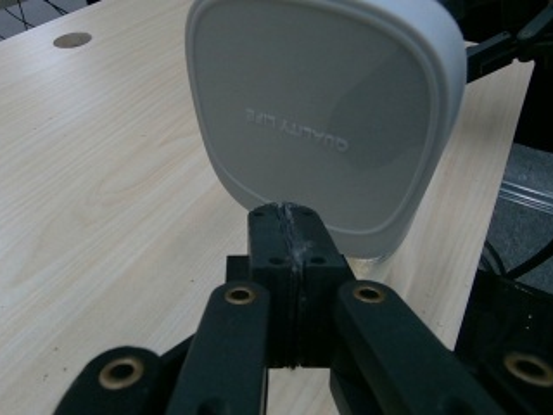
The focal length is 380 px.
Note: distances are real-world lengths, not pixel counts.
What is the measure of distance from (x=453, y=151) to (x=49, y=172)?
1.122 feet

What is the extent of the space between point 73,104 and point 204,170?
17.3 cm

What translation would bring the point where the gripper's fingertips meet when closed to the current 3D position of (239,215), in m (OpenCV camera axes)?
(-0.029, -0.002, 0.159)

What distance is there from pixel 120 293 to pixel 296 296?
178 millimetres

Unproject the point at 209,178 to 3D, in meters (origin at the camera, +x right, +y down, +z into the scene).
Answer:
(-0.054, -0.023, 0.297)

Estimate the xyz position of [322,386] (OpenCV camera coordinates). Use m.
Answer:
(0.023, 0.093, 0.196)

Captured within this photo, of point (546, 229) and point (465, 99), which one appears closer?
point (465, 99)

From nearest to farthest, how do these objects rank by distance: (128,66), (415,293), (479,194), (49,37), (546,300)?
(415,293)
(479,194)
(546,300)
(128,66)
(49,37)

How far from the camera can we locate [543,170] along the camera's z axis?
1325 millimetres

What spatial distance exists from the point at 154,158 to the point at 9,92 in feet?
0.671

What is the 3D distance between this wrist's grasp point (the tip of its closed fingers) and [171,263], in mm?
149

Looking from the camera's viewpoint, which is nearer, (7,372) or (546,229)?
(7,372)

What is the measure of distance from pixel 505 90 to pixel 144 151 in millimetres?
373

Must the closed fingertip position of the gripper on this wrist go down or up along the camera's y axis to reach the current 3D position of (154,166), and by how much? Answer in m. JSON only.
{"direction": "up", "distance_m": 0.041}

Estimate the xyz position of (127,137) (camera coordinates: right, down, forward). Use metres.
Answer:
(-0.135, -0.063, 0.330)

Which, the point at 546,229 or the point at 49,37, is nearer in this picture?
the point at 49,37

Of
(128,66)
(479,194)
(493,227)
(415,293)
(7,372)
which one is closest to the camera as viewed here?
(7,372)

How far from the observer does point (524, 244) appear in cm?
110.6

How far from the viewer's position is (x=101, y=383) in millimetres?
52

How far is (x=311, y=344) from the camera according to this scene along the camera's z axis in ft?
0.270

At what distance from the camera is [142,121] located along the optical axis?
0.347 meters

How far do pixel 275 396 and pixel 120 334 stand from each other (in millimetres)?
93

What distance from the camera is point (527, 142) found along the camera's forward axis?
3.981ft

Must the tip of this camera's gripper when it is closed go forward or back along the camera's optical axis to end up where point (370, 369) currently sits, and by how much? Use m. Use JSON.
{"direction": "back", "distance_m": 0.054}

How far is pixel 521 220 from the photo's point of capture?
46.04 inches

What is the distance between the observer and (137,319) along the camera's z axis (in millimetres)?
215

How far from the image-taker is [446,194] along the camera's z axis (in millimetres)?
298
